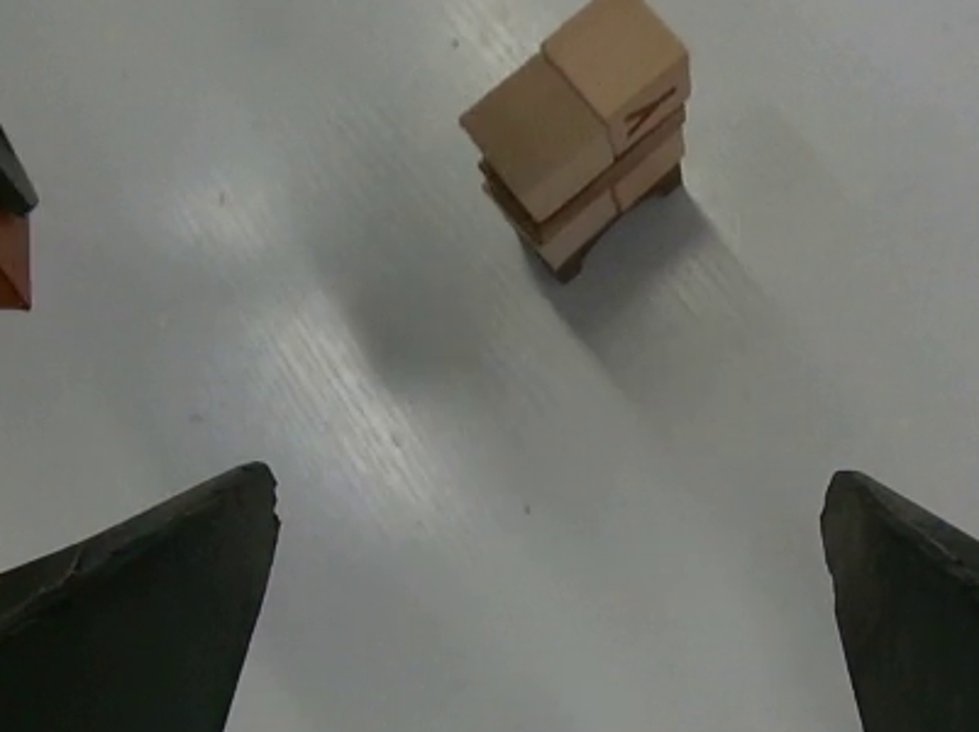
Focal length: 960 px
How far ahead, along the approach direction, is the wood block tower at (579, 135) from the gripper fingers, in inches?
That'd be 5.3 inches.
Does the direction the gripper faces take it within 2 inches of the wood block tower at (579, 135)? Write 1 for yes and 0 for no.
1
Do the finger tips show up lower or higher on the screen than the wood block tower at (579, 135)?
The finger tips are lower in the frame.
